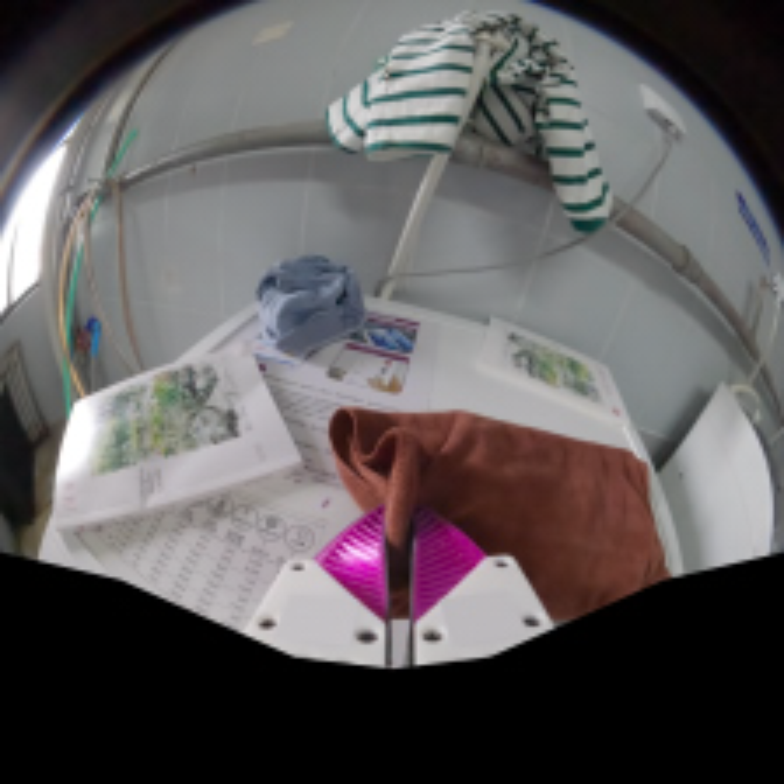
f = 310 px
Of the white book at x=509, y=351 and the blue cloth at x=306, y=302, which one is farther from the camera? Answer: The white book
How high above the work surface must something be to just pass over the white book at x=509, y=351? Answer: 0.016 m
